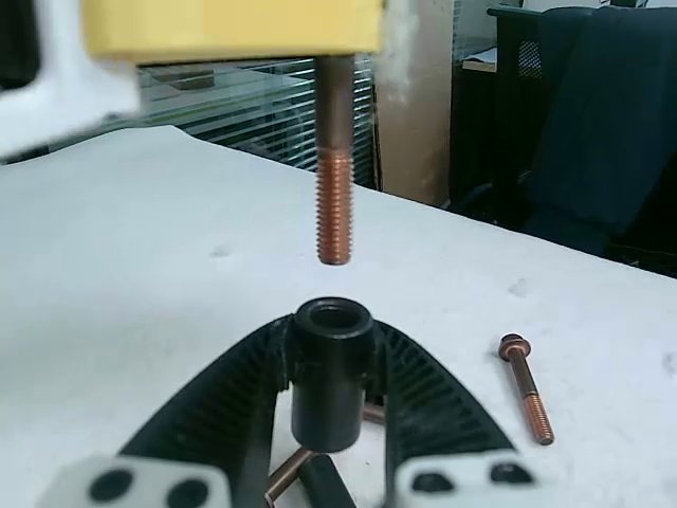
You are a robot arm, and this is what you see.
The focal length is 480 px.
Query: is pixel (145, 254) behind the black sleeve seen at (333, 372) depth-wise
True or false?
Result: true
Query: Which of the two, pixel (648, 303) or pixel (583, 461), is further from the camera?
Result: Pixel (648, 303), I'd say.
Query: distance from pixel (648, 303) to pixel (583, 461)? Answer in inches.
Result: I get 7.1 in.
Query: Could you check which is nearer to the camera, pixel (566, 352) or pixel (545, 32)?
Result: Pixel (566, 352), it seems.
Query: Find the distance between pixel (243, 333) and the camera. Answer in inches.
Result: Its depth is about 12.9 in.
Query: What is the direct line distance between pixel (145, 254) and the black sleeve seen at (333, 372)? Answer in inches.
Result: Close to 14.0 in.
